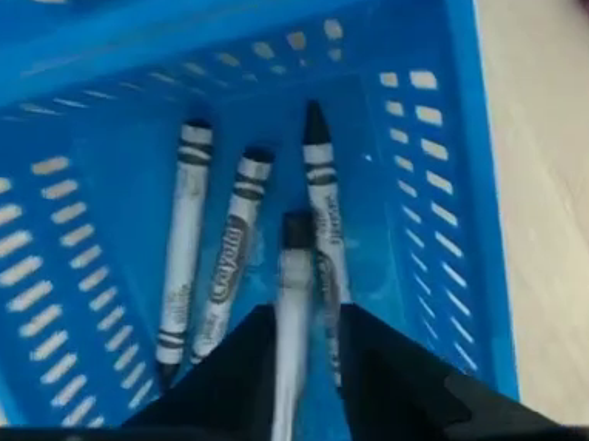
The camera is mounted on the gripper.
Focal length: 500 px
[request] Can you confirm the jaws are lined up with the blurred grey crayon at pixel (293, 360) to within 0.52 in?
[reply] No
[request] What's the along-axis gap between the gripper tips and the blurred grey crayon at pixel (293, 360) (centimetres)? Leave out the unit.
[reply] 3.0
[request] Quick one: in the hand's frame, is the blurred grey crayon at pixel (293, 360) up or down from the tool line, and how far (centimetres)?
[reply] 3.0 down
